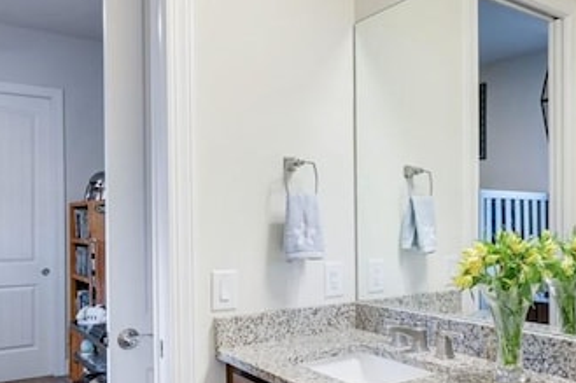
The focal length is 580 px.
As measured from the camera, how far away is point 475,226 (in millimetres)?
1731

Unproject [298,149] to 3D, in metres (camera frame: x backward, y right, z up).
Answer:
(-2.00, 0.04, 0.14)

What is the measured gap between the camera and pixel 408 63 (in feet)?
6.71

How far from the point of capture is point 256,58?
6.33 feet

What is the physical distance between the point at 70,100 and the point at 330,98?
3.65 meters

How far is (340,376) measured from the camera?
5.64 ft

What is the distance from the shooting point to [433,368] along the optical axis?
5.03 ft

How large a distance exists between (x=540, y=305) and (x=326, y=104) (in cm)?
103

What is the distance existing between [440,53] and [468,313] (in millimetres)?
883

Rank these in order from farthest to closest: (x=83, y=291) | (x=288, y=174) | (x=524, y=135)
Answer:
1. (x=83, y=291)
2. (x=288, y=174)
3. (x=524, y=135)

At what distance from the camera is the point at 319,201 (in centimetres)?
202

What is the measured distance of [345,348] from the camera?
5.76 feet

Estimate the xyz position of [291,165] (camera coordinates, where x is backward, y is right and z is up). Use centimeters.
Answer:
(-195, 2, 8)

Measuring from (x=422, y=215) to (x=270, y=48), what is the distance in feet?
2.48

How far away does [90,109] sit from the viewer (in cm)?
525

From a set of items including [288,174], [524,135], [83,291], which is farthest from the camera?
[83,291]

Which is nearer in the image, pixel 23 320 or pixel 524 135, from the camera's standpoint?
pixel 524 135

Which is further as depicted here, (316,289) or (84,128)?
(84,128)

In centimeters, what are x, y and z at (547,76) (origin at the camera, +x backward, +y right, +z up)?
(-155, 73, 33)

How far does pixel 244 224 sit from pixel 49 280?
3.64m

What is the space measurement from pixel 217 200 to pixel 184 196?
0.36ft

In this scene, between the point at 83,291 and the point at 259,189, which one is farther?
the point at 83,291

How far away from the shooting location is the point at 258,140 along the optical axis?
191 cm
